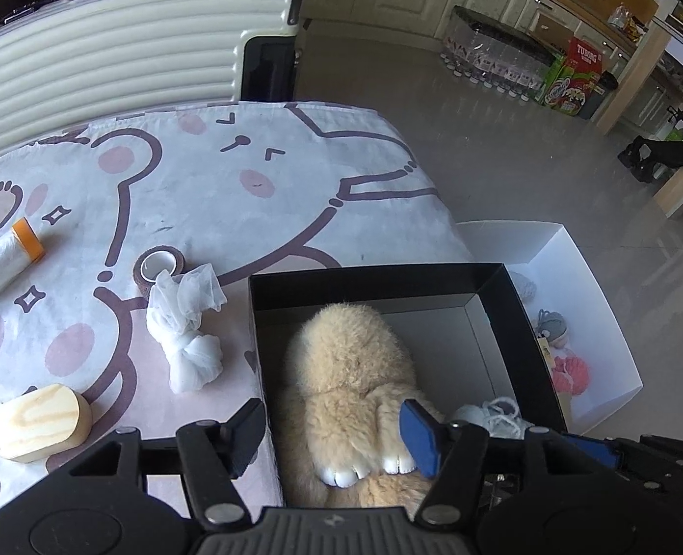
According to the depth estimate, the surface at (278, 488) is 15.5 centimetres from the camera.
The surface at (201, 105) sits 40.0 centimetres from the camera.
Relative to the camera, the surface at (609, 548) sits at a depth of 3.7 centimetres.
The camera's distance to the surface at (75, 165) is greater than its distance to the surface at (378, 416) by 15.1 centimetres.
